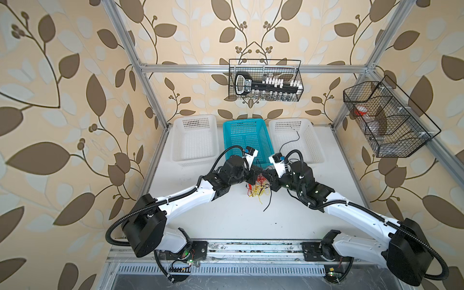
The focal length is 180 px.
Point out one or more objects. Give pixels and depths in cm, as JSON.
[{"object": "black cable", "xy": [296, 140], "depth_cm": 112.3}]
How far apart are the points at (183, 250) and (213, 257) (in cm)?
16.2
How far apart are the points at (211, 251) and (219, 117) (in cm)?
77.9
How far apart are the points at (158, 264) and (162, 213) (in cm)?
44.6
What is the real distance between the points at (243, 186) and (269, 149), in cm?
25.9
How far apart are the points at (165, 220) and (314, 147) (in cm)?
86.9
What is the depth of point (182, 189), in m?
0.53
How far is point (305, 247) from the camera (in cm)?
76.2
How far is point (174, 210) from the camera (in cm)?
45.7
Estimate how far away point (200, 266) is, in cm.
72.0
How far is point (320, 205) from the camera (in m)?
0.56
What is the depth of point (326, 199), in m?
0.56
